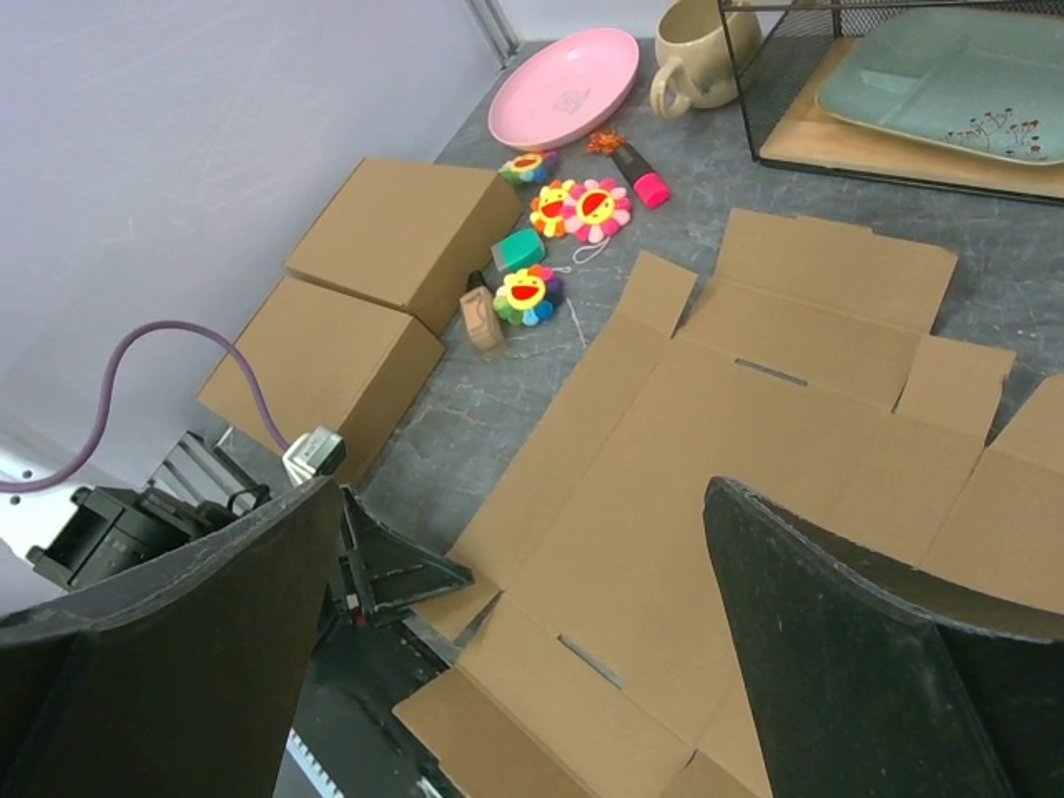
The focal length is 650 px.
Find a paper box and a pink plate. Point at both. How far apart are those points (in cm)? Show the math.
Paper box: pixel (401, 236), depth ~ 71.7 cm
Pink plate: pixel (567, 90), depth ~ 80.5 cm
Offset in the image plane ~ 27.9 cm
Depth offset = 80.5 - 71.7 = 8.8 cm
Distance = sqrt(offset in the image plane**2 + depth offset**2) = sqrt(27.9**2 + 8.8**2) = 29.3 cm
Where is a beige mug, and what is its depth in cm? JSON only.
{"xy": [695, 73], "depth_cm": 62.1}
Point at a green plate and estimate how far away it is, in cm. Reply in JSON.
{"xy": [961, 78], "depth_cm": 51.6}
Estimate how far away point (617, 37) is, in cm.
77.9
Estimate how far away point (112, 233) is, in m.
0.708
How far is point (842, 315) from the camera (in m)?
0.491
